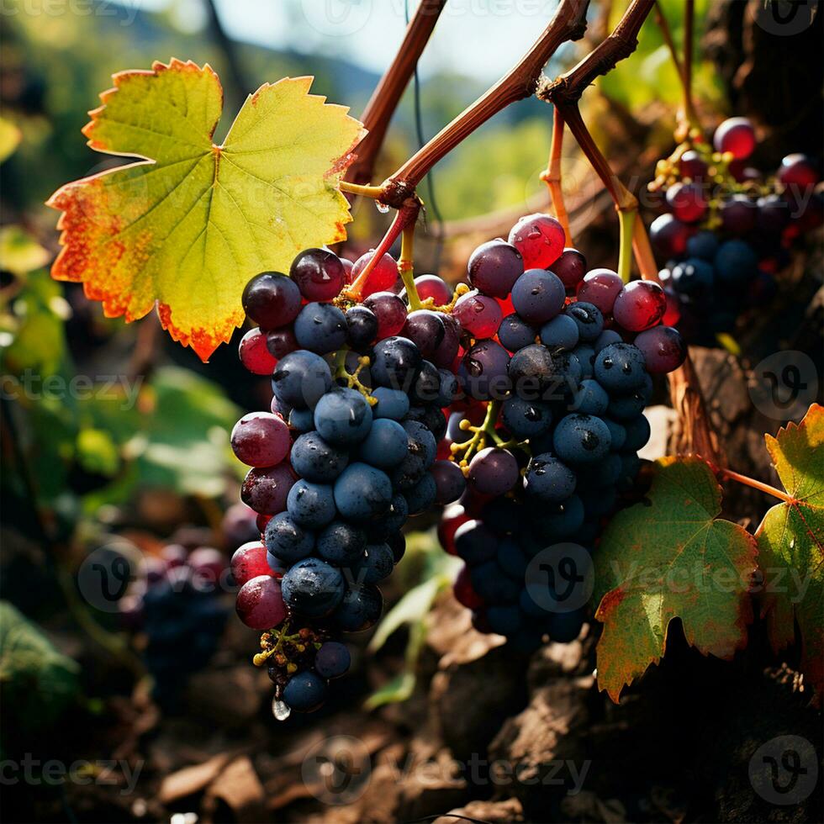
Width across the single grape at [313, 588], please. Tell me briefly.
roughly 0.7 inches
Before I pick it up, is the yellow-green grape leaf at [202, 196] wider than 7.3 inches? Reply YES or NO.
NO.
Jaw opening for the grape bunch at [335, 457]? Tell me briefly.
roughly 2.6 inches
